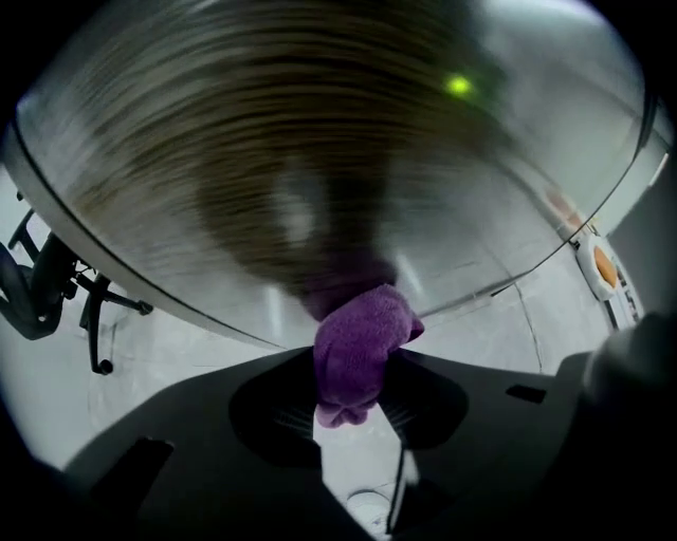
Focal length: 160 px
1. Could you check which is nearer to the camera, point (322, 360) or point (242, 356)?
point (322, 360)
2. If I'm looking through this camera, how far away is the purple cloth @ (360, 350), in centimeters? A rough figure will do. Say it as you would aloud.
seven centimetres
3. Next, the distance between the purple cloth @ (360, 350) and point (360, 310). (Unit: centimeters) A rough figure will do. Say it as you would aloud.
two centimetres
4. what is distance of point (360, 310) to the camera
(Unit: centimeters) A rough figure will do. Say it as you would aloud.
eight centimetres
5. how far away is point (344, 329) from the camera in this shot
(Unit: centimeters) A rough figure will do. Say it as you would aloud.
eight centimetres
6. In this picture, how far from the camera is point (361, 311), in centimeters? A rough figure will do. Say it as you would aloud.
eight centimetres
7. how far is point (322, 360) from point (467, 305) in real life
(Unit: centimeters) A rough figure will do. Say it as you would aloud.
sixty-two centimetres
